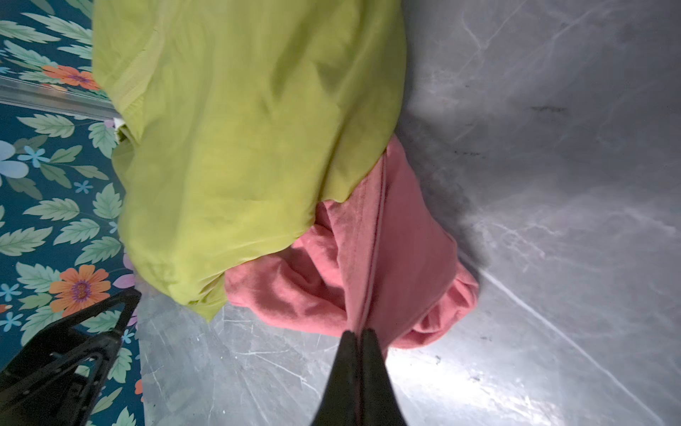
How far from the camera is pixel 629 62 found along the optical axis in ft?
0.369

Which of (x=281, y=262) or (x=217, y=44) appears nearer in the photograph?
(x=217, y=44)

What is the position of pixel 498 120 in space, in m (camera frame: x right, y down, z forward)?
(0.084, -0.048, 0.142)

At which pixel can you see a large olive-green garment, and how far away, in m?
(239, 129), 0.130 m

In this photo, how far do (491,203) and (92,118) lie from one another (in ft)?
2.703

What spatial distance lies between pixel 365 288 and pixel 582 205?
4.71 inches

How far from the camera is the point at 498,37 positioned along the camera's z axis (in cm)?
14.1

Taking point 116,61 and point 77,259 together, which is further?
point 77,259

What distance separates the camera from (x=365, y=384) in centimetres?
6.4

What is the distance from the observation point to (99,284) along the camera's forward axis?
550 mm

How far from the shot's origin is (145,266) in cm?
20.1

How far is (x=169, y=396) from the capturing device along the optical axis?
447 mm

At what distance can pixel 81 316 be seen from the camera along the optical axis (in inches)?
9.69

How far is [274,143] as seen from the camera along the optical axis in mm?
128

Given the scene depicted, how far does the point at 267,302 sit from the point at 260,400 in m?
0.192

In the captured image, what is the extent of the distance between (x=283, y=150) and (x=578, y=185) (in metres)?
0.155

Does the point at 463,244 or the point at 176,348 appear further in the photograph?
the point at 176,348

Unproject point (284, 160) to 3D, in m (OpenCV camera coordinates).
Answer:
(-0.039, -0.023, 0.130)

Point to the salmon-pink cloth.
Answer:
(313, 291)
